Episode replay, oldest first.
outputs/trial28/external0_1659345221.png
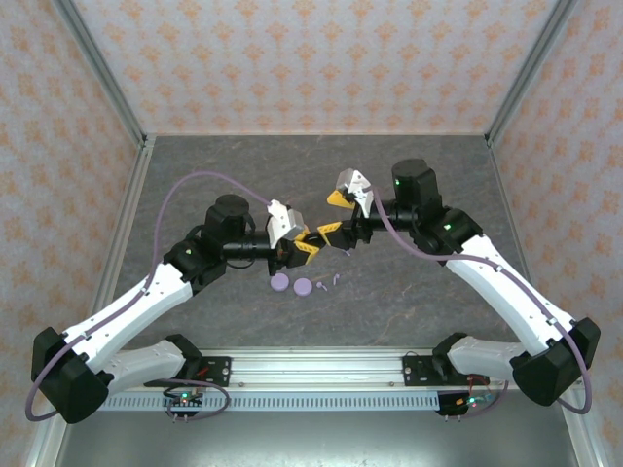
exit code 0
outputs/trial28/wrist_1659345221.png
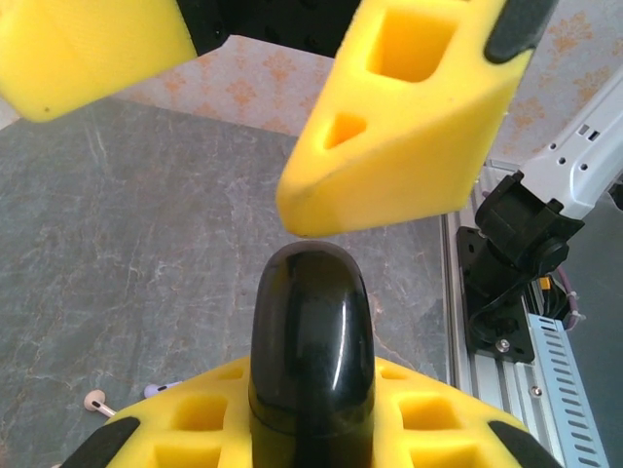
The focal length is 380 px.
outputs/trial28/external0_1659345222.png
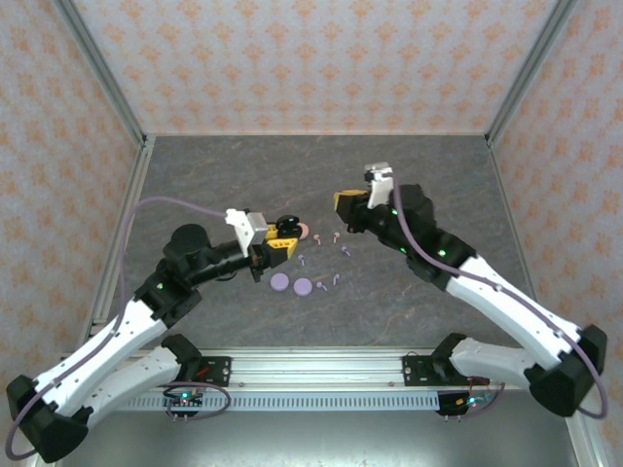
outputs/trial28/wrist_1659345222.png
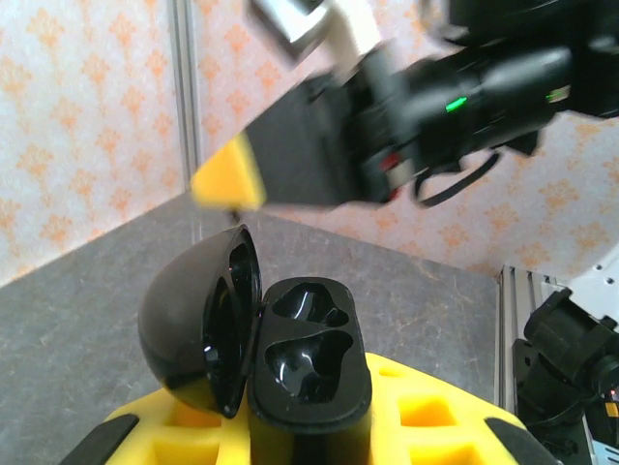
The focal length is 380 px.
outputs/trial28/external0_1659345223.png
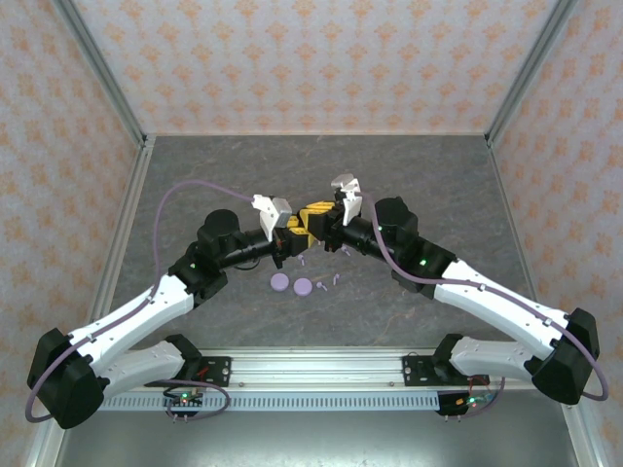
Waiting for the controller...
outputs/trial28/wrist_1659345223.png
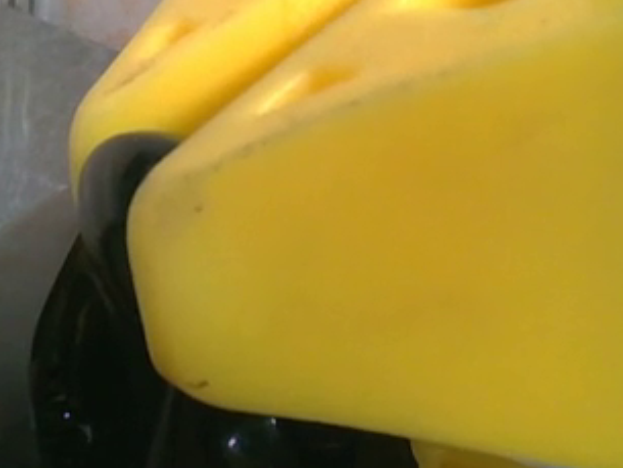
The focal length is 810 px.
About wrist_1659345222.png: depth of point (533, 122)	206mm
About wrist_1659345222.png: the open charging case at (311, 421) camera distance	53mm
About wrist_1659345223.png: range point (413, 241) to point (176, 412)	30mm
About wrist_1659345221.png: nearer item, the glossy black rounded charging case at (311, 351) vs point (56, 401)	The glossy black rounded charging case at (311, 351)
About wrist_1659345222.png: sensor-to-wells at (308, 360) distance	70mm
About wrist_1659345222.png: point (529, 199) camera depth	660mm
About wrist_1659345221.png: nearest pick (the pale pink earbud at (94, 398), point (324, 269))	Point (324, 269)
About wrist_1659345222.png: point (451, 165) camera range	210mm
